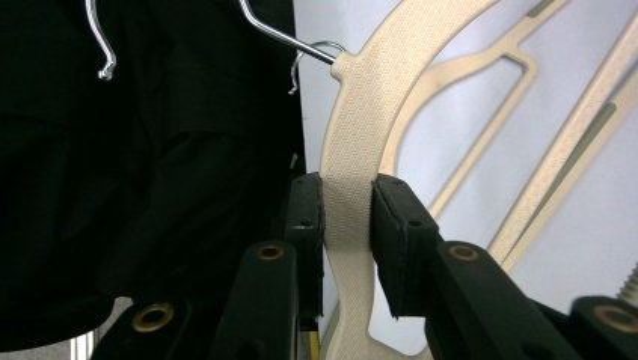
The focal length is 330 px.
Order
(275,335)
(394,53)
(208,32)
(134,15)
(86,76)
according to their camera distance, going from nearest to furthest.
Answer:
(275,335), (394,53), (86,76), (208,32), (134,15)

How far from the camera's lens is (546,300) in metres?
0.21

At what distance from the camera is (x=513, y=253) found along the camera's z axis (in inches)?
8.48

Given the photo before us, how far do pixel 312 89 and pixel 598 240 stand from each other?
21.6 cm

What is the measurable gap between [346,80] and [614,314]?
0.234 ft

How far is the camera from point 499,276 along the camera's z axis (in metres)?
0.06

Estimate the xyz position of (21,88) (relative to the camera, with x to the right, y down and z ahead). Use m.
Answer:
(-0.204, -0.063, 0.223)

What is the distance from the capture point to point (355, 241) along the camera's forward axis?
9.1 cm

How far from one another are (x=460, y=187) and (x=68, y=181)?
0.29 metres

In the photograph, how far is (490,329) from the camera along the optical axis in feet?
0.16

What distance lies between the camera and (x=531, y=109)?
0.22 m

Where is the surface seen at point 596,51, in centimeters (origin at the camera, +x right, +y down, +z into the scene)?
(18.6, -8.6, 21.9)

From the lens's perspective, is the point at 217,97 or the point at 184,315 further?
the point at 217,97

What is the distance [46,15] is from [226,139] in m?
0.16

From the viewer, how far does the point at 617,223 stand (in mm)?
207

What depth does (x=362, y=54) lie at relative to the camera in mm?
84

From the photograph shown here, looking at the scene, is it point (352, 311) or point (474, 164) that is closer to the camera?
point (352, 311)

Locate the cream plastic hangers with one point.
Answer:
[353, 219]
